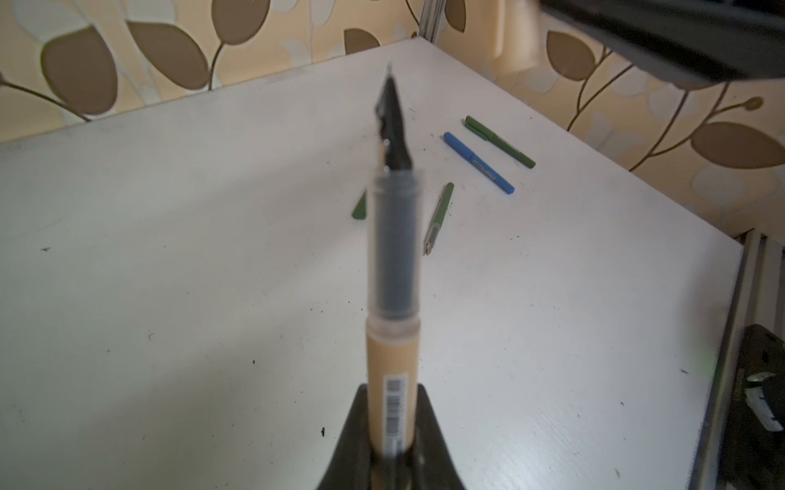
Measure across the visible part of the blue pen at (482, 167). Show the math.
True span ≈ 13.7 cm
Edges: (444, 134), (512, 192)
Span in pixels = √((512 - 444)² + (192 - 134)²) = 89 px
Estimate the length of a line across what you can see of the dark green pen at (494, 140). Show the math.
True span ≈ 13.5 cm
Edges: (464, 119), (532, 167)
Span in pixels = √((532 - 464)² + (167 - 119)²) = 83 px
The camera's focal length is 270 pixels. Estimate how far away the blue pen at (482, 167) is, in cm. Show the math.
Depth = focal length × true span / span in pixels = 270 × 13.7 / 89 = 41.6 cm
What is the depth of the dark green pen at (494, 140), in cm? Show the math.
Depth = focal length × true span / span in pixels = 270 × 13.5 / 83 = 43.9 cm
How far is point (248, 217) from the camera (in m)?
0.314
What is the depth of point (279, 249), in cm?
29.7
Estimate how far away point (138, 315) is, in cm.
24.2
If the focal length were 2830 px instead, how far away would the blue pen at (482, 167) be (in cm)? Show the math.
Depth = focal length × true span / span in pixels = 2830 × 13.7 / 89 = 435.6 cm
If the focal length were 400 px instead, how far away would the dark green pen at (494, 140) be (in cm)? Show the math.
Depth = focal length × true span / span in pixels = 400 × 13.5 / 83 = 65.1 cm
